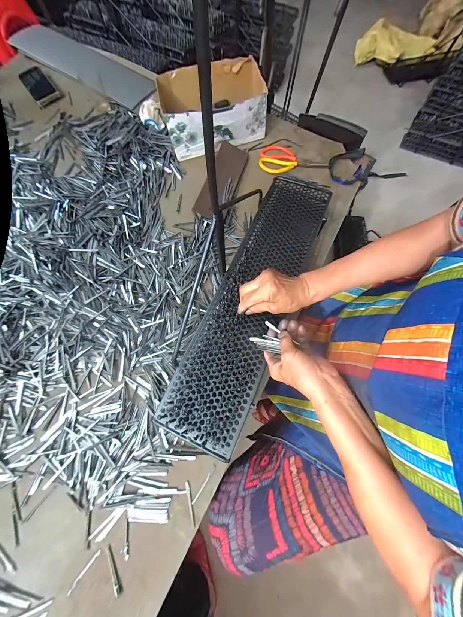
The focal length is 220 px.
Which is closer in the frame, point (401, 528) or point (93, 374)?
point (401, 528)

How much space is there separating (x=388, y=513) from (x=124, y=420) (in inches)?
16.52

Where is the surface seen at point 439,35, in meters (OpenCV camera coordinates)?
(1.336, -1.752, 1.391)

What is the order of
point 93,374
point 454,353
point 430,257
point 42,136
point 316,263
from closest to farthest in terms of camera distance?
point 454,353 < point 430,257 < point 93,374 < point 316,263 < point 42,136

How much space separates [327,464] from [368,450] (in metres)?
0.134

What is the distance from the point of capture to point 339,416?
0.886ft

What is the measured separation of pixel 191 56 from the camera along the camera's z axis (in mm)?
1006

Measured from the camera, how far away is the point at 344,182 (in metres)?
0.590

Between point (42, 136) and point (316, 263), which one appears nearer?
point (316, 263)

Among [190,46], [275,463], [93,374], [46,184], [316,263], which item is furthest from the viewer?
[190,46]

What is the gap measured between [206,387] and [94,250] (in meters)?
0.434

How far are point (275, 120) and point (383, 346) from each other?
75.3 cm

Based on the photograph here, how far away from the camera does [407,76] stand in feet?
4.746

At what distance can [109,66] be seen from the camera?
0.827m

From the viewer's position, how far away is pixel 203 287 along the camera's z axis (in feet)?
1.681

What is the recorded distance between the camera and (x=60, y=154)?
0.682 m

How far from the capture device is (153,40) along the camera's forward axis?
930 mm

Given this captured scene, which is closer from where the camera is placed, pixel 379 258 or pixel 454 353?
pixel 454 353

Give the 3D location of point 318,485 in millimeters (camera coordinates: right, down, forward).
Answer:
(139, 282, 346)

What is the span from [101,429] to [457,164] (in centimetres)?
196.4

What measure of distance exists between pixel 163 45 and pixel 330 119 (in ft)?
2.915

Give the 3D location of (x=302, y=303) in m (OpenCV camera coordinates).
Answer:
(0.117, -0.008, 0.355)

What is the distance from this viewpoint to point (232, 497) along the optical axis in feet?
1.211
